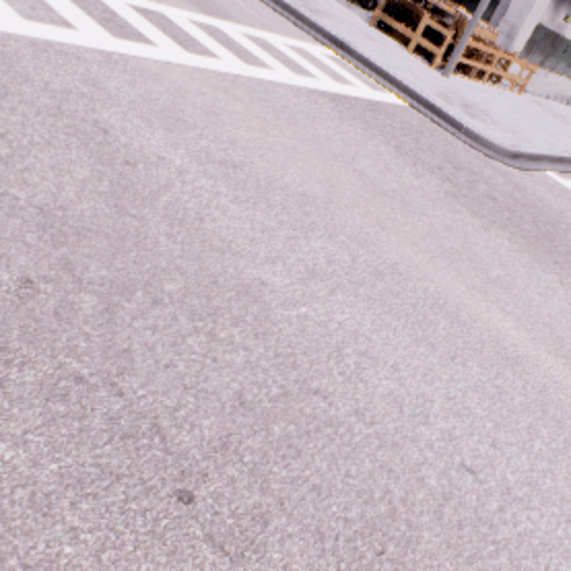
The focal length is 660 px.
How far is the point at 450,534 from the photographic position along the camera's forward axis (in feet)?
14.4

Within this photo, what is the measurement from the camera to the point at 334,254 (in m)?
7.42

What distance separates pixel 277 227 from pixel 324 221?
918mm

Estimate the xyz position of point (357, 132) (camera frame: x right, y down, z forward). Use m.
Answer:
(1.33, -2.66, 12.07)

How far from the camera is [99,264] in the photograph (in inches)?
213

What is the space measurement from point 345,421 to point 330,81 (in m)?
11.0

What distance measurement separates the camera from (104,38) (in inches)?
403

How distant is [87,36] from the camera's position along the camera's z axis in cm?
999

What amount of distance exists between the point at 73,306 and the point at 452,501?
10.2 ft

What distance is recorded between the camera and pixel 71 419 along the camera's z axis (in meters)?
3.95

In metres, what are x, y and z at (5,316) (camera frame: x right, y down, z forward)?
(-1.82, 0.23, 4.47)

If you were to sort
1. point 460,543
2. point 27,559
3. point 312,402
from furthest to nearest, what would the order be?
1. point 312,402
2. point 460,543
3. point 27,559

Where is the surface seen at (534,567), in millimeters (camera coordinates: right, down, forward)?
(1797, 2036, 4442)

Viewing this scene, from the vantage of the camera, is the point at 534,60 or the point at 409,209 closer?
the point at 409,209

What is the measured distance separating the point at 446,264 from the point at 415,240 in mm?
561

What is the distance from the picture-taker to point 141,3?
12.9 m

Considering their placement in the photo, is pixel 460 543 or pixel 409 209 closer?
pixel 460 543

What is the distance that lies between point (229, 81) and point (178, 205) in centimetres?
506

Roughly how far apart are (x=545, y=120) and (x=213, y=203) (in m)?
19.5

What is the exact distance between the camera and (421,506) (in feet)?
14.8

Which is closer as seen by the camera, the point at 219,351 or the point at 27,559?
the point at 27,559

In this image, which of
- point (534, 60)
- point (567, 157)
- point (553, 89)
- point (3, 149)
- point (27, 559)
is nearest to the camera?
point (27, 559)

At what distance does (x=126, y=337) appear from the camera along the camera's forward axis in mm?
4790
